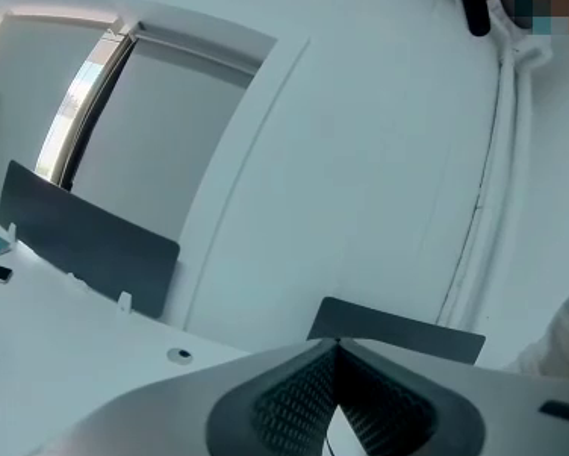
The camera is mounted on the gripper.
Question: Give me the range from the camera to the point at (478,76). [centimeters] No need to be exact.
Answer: 84 centimeters

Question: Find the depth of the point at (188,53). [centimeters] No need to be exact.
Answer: 88 centimeters

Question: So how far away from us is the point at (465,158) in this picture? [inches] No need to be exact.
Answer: 33 inches

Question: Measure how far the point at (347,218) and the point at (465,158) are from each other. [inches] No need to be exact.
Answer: 27 inches

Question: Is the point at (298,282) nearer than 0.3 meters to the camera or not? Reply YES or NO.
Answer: NO

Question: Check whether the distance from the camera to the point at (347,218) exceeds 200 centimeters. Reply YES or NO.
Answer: NO

